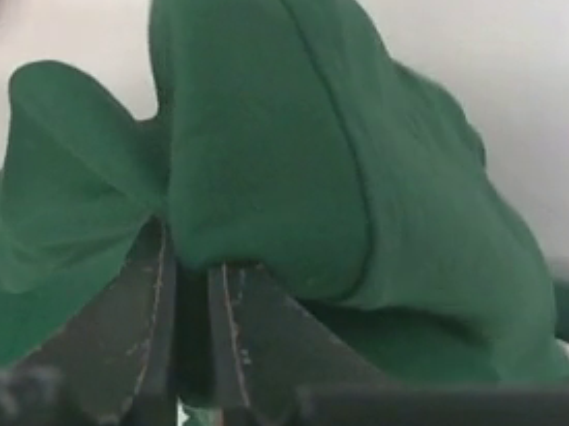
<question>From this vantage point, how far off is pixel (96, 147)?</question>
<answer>I'd say 142 millimeters.</answer>
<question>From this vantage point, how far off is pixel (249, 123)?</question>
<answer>I'd say 131 millimeters.</answer>
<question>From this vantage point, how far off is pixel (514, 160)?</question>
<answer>I'd say 482 millimeters.</answer>
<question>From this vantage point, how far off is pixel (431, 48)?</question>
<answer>I'd say 503 millimeters.</answer>
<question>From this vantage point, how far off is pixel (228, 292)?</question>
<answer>I'd say 104 millimeters.</answer>
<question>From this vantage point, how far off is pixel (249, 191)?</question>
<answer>I'd say 127 millimeters.</answer>
